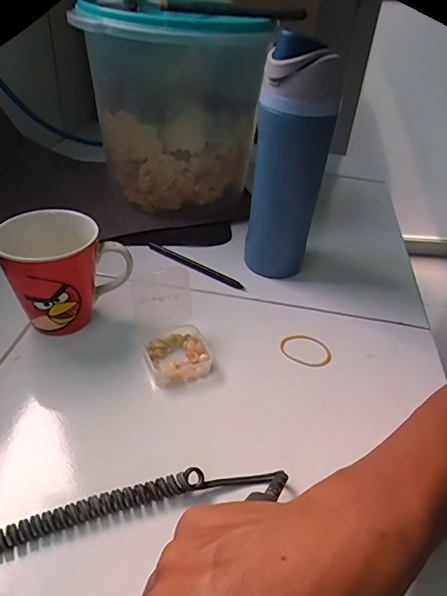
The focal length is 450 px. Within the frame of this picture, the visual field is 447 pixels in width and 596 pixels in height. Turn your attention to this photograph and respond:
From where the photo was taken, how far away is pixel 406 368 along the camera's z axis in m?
0.442

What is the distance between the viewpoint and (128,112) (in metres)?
0.617

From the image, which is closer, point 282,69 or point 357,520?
point 357,520

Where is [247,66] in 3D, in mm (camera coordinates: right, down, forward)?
(30, -286, 552)

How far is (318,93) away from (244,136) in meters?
0.193

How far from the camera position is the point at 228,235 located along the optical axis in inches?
23.78

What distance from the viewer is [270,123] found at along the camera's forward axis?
438 mm

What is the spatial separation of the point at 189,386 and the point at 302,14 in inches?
17.52

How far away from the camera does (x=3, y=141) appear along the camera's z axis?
2.027ft

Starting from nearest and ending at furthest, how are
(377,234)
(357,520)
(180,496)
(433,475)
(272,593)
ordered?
(272,593)
(357,520)
(433,475)
(180,496)
(377,234)

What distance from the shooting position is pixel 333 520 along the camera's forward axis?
218 mm

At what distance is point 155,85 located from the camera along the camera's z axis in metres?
0.616

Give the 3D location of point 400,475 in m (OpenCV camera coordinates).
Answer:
(0.094, 0.095, 0.239)

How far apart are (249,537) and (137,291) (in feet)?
1.110

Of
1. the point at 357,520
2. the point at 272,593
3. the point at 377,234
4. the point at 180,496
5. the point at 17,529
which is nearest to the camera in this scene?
the point at 272,593

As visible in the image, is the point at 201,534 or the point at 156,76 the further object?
the point at 156,76

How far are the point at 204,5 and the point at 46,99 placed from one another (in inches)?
19.28

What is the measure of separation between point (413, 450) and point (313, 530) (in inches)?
3.26

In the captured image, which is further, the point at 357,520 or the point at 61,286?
the point at 61,286

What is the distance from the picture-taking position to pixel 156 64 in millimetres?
618

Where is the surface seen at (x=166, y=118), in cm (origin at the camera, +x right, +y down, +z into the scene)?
(-7.7, -24.3, 60.7)

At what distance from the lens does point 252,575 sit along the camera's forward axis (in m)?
0.198
